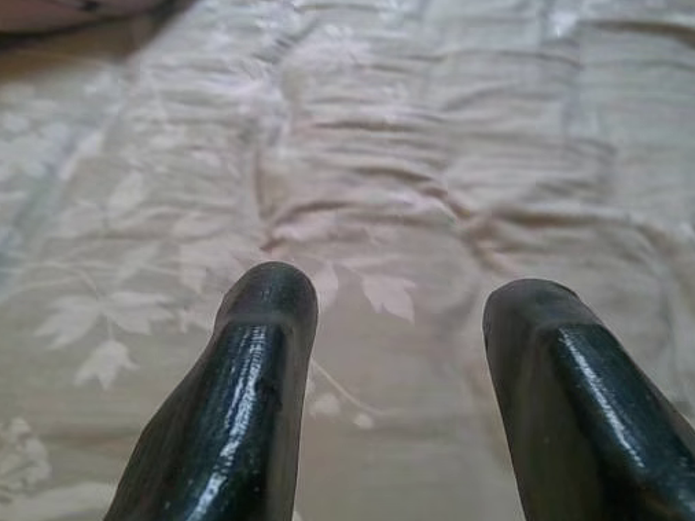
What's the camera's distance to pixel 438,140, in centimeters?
About 45.2 centimeters.
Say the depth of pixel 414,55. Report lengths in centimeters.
About 53.6 centimeters.
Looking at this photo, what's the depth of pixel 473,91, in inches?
About 19.7 inches.
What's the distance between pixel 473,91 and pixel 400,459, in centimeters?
About 35.0 centimeters.
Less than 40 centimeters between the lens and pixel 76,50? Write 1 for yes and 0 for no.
0
